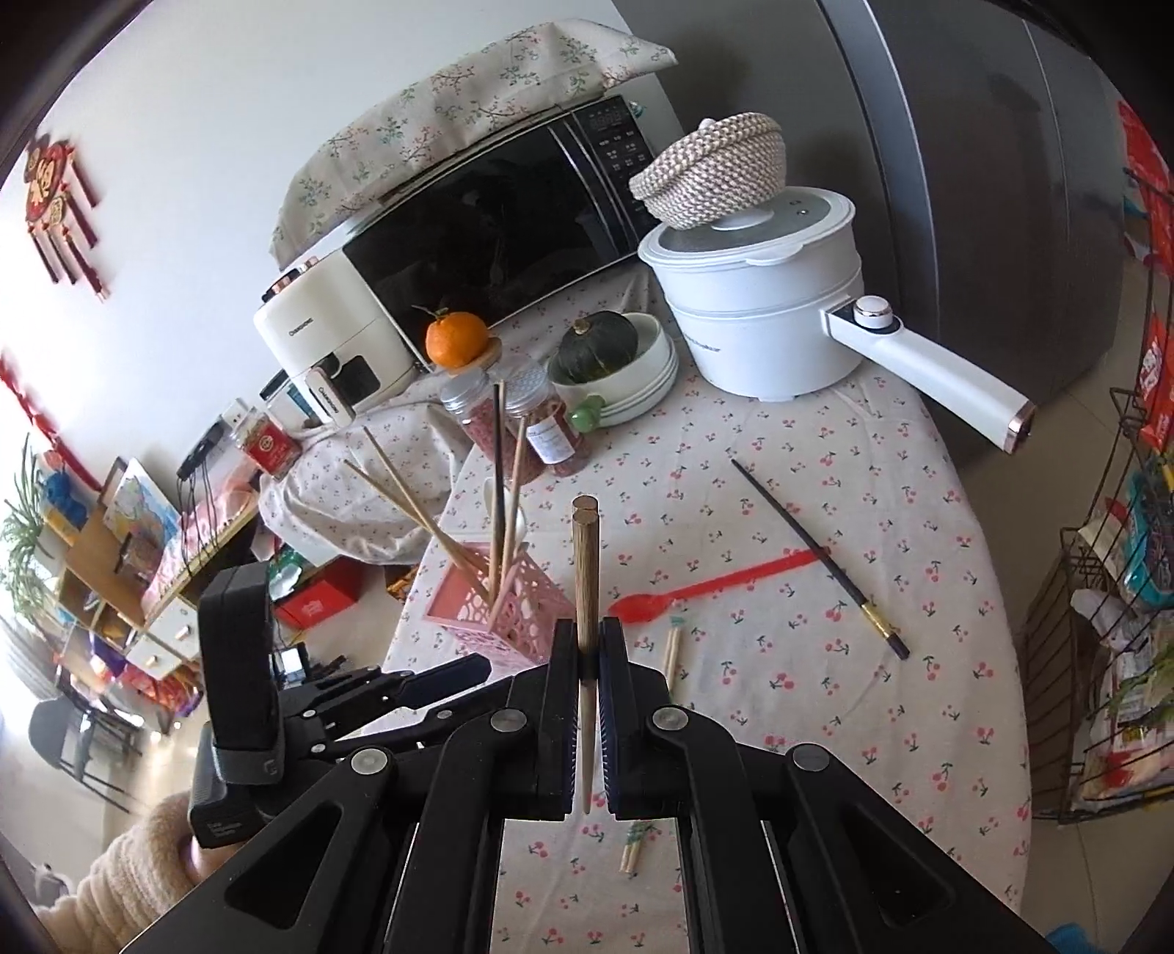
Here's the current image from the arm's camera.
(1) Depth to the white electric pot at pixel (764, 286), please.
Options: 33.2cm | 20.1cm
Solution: 33.2cm
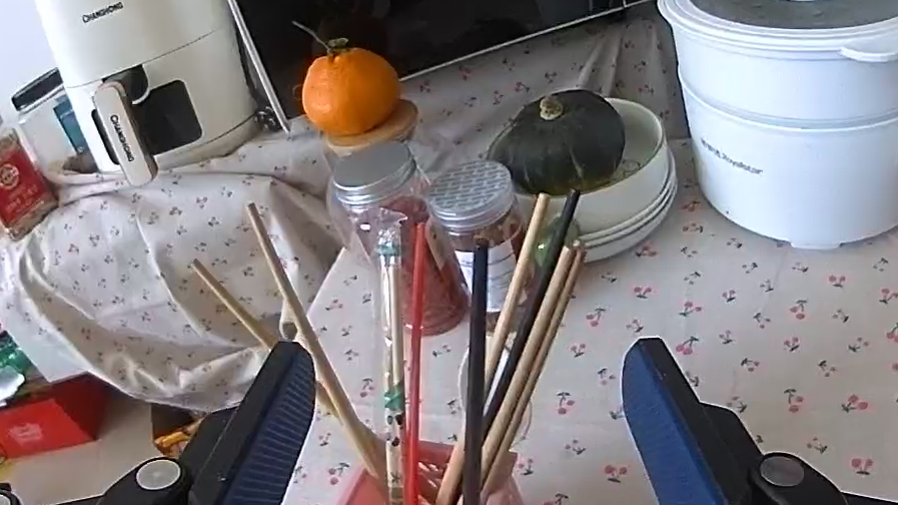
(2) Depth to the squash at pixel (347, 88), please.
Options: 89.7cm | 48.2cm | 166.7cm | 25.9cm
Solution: 48.2cm
